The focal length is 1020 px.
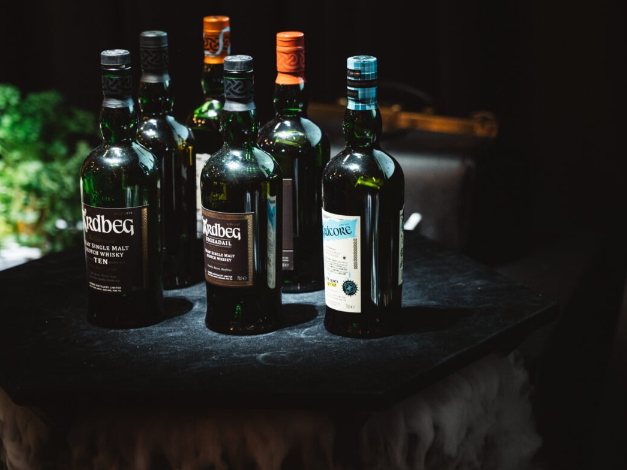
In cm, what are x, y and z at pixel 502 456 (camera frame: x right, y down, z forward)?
(23, 27, 123)

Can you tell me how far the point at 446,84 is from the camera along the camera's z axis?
2.15 meters

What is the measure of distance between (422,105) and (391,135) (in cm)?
24

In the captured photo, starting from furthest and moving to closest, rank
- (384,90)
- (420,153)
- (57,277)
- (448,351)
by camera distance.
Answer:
1. (384,90)
2. (420,153)
3. (57,277)
4. (448,351)

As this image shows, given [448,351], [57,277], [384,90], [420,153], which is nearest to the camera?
[448,351]

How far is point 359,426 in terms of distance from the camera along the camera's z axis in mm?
1059

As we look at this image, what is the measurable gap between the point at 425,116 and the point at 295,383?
1.20m

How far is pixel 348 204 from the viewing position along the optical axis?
1.10 metres

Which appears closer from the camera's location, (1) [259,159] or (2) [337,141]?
(1) [259,159]

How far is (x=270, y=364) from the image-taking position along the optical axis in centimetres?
106

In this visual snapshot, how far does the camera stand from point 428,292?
51.0 inches

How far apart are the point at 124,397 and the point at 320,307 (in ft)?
1.04

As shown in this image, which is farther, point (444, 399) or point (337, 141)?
point (337, 141)

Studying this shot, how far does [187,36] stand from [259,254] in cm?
126

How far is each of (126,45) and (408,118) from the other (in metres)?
0.80

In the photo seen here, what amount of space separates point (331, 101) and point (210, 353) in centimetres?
132

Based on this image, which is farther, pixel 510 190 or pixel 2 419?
pixel 510 190

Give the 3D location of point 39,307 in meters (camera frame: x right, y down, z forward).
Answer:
(-0.33, 0.09, 1.24)

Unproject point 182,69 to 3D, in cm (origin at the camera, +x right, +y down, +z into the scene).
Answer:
(-30, -39, 237)

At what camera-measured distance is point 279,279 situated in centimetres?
116

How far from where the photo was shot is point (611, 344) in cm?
213

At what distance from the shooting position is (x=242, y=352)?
1.09 m

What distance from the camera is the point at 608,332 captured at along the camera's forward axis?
7.12 ft
